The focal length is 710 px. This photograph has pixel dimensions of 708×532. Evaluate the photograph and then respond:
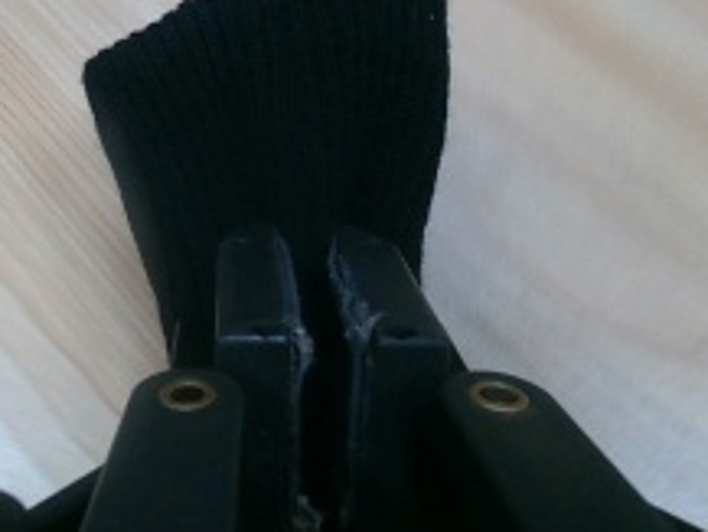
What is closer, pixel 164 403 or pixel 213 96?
pixel 164 403

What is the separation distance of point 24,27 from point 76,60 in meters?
0.018

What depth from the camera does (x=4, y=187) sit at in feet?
0.514

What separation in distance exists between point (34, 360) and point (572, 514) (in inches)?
4.76

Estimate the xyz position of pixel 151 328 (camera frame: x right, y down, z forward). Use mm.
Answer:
(-44, 14, 150)

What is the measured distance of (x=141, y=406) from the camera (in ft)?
0.227

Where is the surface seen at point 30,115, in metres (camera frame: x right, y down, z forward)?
(-0.079, -0.037, 0.163)

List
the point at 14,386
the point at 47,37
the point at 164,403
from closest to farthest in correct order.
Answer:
the point at 164,403, the point at 14,386, the point at 47,37

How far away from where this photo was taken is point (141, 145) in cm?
11.2

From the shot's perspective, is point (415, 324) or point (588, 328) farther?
point (588, 328)

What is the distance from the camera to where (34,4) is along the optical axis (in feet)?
0.569

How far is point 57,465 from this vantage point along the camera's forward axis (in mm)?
139

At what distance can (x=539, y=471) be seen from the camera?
0.213 ft

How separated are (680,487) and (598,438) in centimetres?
1.7

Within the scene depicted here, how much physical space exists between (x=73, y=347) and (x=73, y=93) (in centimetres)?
6.4

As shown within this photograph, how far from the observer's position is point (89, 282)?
0.152 m

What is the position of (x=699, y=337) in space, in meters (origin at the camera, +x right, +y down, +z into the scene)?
(0.072, 0.015, 0.164)

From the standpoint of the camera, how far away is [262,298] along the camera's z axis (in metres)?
0.084

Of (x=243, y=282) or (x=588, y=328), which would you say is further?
(x=588, y=328)

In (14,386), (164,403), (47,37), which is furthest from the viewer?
(47,37)

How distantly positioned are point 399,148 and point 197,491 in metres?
0.074

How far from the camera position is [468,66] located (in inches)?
7.10

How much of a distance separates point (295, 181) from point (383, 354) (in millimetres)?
41
